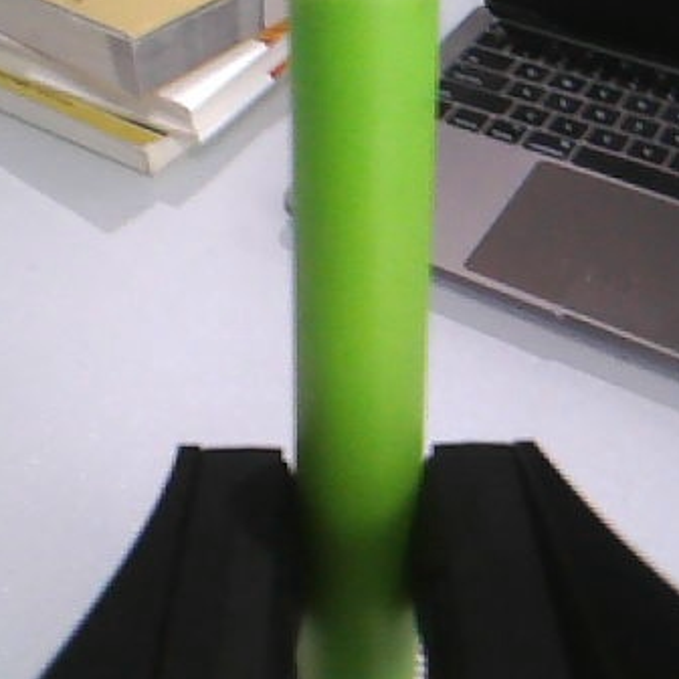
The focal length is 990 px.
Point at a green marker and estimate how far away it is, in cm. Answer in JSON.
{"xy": [362, 3], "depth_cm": 8.5}
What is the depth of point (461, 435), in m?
0.339
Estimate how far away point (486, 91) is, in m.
0.485
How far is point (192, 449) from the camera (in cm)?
11.0
